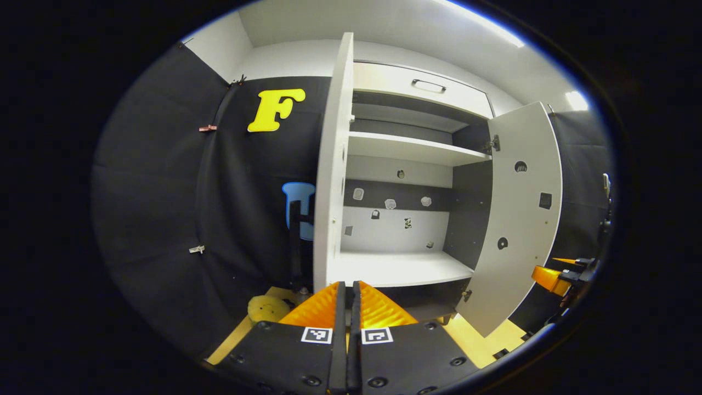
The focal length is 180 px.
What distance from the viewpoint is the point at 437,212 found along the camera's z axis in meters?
0.710

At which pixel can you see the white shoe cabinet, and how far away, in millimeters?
(402, 148), 489 millimeters

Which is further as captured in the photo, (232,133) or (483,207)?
(232,133)

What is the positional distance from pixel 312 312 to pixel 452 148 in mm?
529

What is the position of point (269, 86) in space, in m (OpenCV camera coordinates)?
(-0.457, -0.727, 0.712)

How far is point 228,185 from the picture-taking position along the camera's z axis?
721 millimetres

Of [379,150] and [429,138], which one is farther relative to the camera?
[429,138]

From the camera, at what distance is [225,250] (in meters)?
0.735

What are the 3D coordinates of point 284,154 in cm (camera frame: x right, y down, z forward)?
(-30.4, -24.2, 75.3)

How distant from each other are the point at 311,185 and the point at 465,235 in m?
0.694

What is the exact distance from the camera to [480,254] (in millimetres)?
452

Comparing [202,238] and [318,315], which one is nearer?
[318,315]

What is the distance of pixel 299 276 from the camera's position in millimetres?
806

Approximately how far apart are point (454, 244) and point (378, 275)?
385 mm

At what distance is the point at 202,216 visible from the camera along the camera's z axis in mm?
652

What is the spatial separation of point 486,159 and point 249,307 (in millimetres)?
1048

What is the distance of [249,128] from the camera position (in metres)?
0.717

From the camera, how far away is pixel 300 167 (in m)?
0.761
